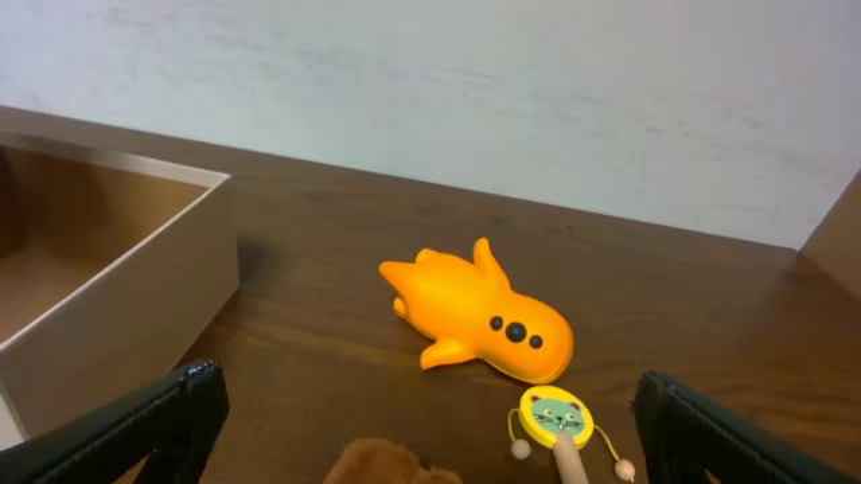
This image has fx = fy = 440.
From the fingertips, how far forward (along the gripper axis) is the orange toy? 18.0cm
How far do I shift left or right to line up with the orange toy? right by 4.0cm
